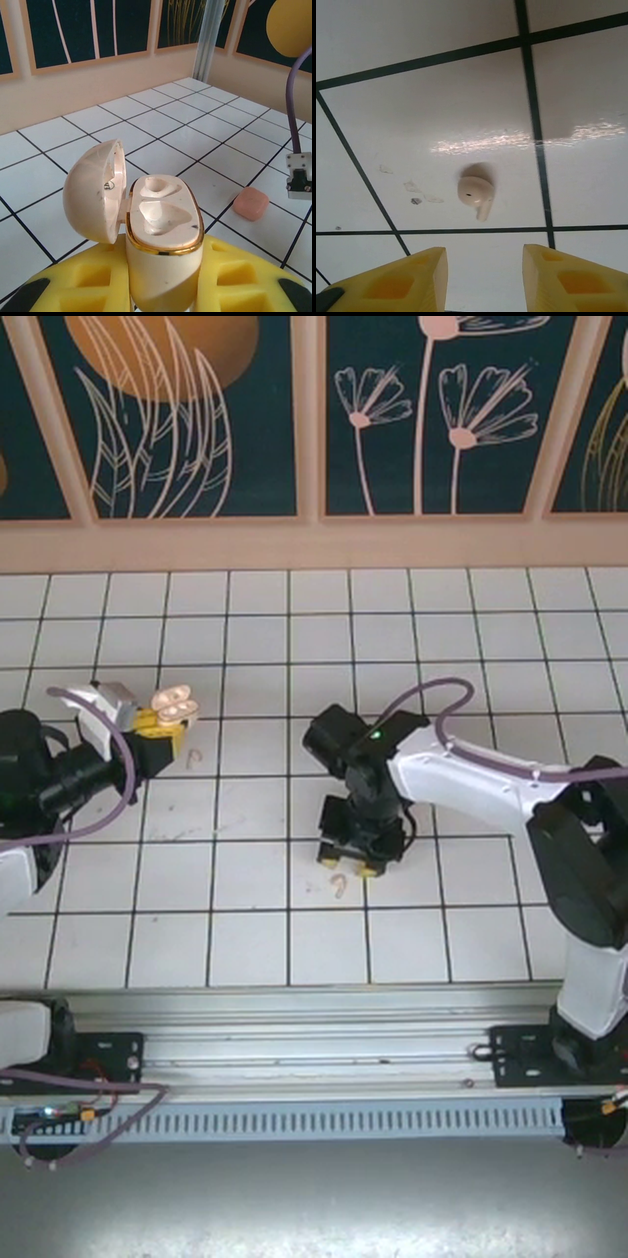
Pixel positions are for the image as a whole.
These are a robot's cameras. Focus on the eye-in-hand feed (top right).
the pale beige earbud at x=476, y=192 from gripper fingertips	0.04 m
